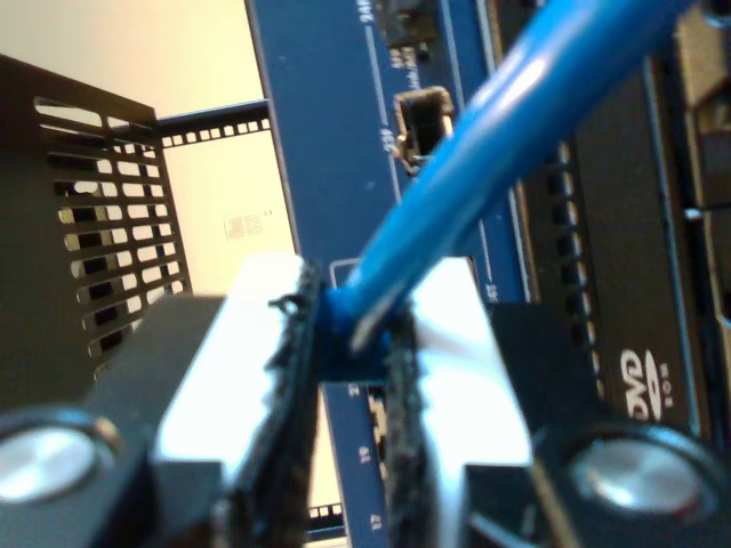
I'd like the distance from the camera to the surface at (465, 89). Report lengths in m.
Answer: Approx. 0.142 m
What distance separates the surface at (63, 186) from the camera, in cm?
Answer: Approx. 39.0 cm
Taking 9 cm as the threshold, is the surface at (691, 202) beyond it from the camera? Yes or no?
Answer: Yes
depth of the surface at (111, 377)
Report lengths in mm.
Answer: Approx. 76 mm
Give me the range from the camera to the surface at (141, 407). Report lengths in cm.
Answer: Approx. 7.1 cm
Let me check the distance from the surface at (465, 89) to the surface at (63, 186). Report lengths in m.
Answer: Approx. 0.313 m
